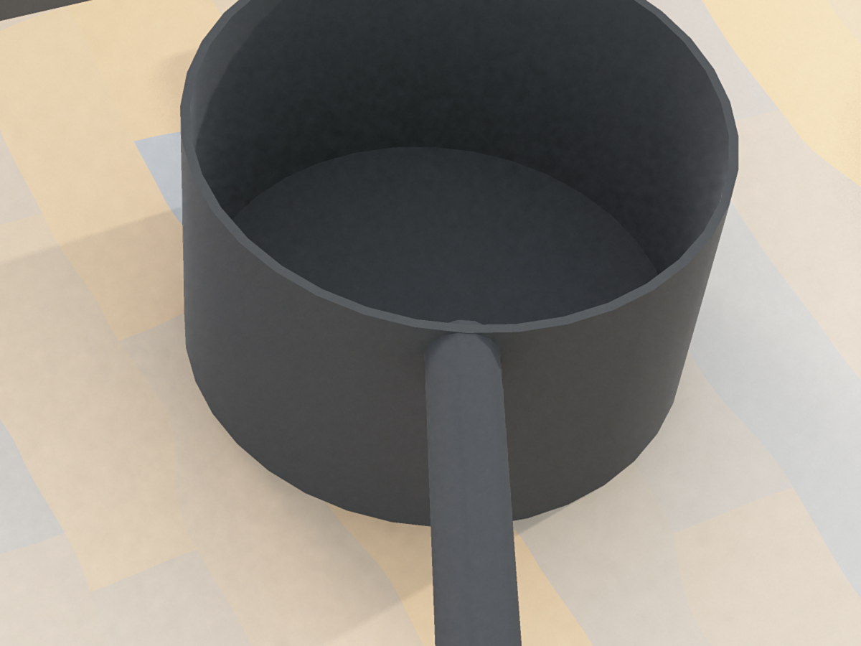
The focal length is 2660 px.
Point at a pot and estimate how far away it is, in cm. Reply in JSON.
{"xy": [449, 224], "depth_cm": 90.4}
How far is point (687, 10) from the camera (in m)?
0.991
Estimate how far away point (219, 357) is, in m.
0.819
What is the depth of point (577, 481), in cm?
82.6
